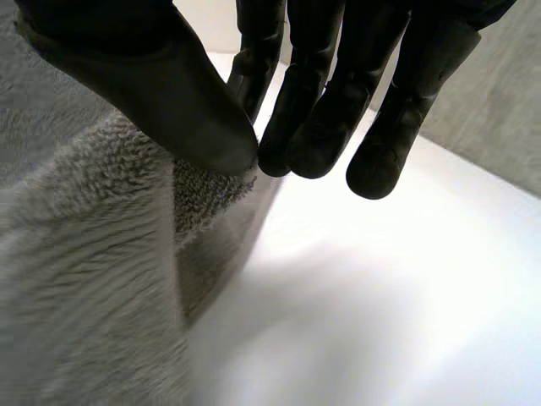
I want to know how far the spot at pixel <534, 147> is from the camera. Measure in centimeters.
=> 51.8 centimeters
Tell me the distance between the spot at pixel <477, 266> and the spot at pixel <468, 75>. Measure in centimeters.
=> 38.8 centimeters
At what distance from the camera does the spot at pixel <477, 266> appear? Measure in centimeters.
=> 33.2 centimeters
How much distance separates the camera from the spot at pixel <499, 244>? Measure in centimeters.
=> 38.2 centimeters
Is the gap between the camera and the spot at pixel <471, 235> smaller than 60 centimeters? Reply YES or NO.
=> YES
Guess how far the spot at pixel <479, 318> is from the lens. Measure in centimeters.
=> 27.3 centimeters
